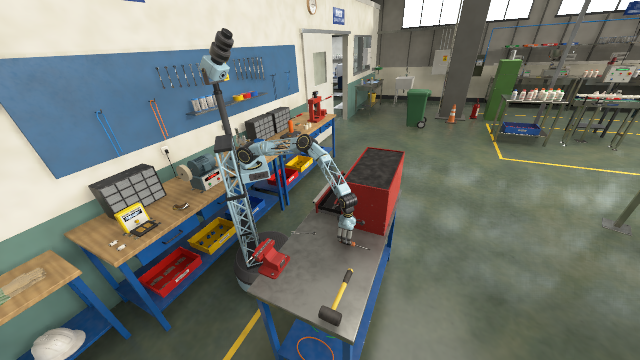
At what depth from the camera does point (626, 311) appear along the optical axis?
1.842 m

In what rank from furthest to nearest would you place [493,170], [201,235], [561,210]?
[493,170], [561,210], [201,235]

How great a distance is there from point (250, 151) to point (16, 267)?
1722 millimetres

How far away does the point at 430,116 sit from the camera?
6.722 m

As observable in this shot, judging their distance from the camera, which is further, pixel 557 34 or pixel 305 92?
pixel 557 34

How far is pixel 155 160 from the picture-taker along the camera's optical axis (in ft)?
7.256

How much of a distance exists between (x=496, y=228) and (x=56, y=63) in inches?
166.32

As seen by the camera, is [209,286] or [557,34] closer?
[209,286]

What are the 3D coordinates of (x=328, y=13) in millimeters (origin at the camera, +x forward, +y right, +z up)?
(4717, 174, 3417)

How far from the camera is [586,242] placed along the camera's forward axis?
96.77 inches

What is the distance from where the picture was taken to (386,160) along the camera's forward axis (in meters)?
1.696

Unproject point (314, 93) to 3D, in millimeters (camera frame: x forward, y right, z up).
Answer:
(3681, -88, 1385)

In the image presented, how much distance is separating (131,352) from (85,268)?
0.768 metres

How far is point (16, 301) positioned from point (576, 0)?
1098.0 cm

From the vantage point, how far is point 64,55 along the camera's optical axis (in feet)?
5.133

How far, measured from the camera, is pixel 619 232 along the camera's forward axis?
100.43 inches

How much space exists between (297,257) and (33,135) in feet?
6.192

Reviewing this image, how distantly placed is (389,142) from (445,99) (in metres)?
2.539

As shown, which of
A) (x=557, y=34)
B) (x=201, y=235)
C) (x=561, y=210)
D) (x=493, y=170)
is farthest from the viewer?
(x=557, y=34)

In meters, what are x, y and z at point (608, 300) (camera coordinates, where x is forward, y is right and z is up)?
(1.924, 2.415, -1.009)

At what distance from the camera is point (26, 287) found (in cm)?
138.6

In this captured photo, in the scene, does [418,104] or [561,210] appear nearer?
[561,210]

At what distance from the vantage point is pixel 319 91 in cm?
486.3
